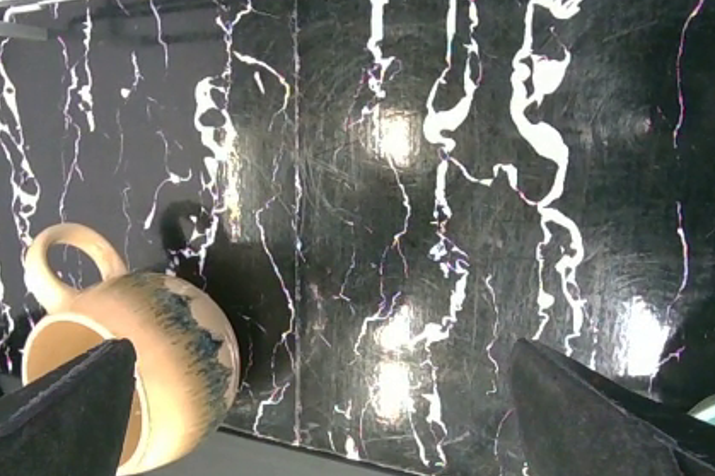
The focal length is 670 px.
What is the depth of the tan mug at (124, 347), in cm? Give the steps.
True size ~ 13.0 cm
Endpoints: (28, 251), (209, 432)
Size in the image = sqrt((209 - 28)**2 + (432 - 251)**2) = 256 px
Distance from the camera = focal length * true size / size in the image = 670 * 13.0 / 256 = 34.0 cm
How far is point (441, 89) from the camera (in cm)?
30.2
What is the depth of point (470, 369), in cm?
32.4
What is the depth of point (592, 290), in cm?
29.0
